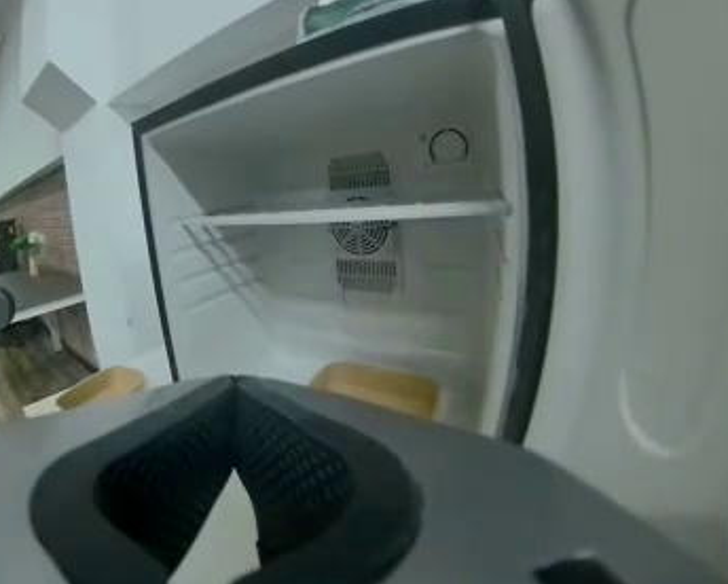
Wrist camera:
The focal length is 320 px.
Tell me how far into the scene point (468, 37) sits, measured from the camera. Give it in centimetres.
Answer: 16.6 centimetres.
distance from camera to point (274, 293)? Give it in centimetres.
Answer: 54.7 centimetres.
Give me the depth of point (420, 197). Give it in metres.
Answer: 0.413 metres.
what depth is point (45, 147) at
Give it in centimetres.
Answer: 98.1 centimetres.
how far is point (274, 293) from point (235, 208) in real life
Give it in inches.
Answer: 6.7 inches.
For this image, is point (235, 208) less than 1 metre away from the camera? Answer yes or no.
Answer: Yes.
